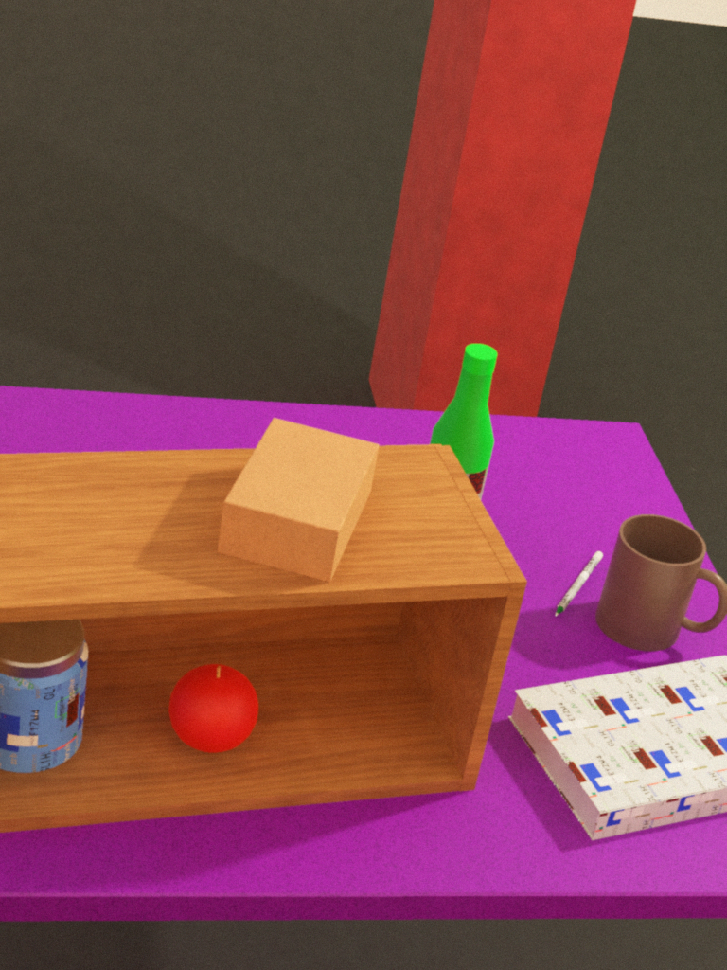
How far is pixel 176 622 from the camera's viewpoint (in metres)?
1.420

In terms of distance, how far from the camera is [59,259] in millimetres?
3598

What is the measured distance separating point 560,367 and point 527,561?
1921mm

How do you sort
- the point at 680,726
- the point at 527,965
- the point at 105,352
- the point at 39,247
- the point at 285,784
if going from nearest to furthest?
the point at 285,784 → the point at 680,726 → the point at 527,965 → the point at 105,352 → the point at 39,247

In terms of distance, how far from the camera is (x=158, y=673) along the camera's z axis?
55.25 inches

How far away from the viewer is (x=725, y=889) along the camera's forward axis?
130.6 centimetres

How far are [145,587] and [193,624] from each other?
265mm

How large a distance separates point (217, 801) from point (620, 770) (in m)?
0.338

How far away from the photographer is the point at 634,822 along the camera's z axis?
134.0 centimetres

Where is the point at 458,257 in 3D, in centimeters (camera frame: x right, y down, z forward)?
(16.2, -38.7, 277.5)

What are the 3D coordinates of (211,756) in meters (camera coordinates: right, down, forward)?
(-0.124, 0.220, 1.327)

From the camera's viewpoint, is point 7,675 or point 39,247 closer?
point 7,675

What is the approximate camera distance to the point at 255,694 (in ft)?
4.337

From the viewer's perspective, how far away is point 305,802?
4.310 ft

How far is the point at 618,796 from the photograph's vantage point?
4.374 ft

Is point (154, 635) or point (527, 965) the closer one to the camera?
point (154, 635)

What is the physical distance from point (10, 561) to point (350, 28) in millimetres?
4379
